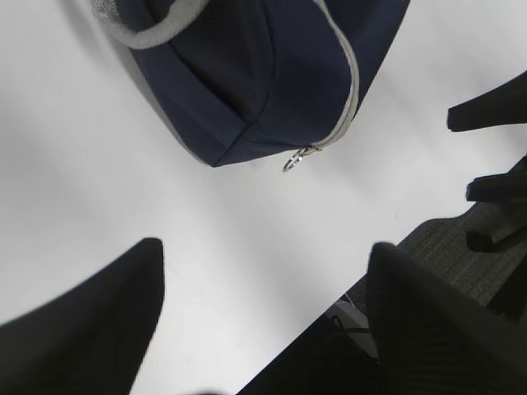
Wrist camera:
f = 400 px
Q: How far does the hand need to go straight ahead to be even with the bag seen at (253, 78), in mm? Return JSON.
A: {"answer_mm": 117}
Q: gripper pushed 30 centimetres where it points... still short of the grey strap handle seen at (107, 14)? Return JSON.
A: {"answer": false}
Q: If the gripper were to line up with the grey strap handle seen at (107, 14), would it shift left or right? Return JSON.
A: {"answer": "left"}
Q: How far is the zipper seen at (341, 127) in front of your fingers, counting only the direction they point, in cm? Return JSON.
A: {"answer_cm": 13.8}
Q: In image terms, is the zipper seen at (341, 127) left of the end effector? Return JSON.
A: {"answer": false}
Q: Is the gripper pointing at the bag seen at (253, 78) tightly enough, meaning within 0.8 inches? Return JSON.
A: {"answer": false}
